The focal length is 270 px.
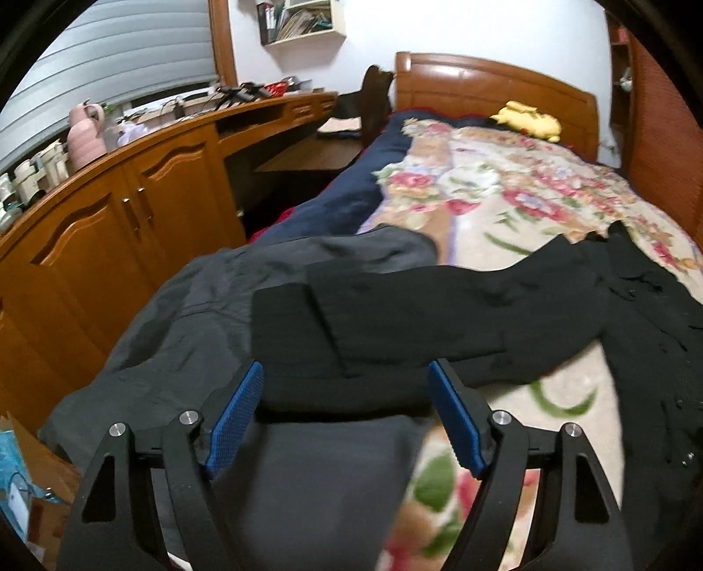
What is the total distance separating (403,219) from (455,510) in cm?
41.5

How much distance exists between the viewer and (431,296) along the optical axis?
202 millimetres

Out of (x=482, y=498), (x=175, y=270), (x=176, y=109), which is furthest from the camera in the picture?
(x=176, y=109)

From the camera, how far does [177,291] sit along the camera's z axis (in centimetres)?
21.1

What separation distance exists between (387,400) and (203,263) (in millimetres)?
206

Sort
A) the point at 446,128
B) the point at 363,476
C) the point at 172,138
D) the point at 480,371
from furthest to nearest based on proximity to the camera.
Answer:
the point at 446,128 > the point at 172,138 > the point at 480,371 > the point at 363,476

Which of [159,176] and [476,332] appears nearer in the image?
[476,332]

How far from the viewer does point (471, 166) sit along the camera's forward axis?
68.3cm

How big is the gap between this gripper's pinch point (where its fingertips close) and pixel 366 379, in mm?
22

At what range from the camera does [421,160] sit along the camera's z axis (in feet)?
2.415

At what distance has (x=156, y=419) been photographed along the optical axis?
107 mm

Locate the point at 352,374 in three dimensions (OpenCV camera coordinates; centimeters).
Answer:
(0.4, 4.3, 14.6)

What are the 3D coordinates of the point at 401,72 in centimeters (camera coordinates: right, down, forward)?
(35.6, -140.4, 124.4)

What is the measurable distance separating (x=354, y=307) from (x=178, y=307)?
5.71 inches

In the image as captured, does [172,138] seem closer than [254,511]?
No

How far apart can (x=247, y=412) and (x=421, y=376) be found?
10.6 cm

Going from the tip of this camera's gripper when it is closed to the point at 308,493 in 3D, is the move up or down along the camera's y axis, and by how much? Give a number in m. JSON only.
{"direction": "down", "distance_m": 0.056}

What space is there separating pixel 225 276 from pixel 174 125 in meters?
0.717

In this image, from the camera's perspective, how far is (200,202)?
0.744m

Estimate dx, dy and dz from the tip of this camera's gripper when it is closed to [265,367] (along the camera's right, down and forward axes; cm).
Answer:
(-4.2, 0.3, 0.6)

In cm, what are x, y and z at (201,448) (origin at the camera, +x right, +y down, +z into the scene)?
(-4.1, 4.3, 6.1)

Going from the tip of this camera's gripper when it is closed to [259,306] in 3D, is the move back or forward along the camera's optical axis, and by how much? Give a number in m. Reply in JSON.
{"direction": "forward", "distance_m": 0.034}

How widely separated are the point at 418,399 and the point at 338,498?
0.073m

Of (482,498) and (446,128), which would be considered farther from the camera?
(446,128)

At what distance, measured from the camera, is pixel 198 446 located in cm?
6.1

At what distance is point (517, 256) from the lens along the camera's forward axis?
1.135ft

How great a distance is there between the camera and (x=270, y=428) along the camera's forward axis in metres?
0.123
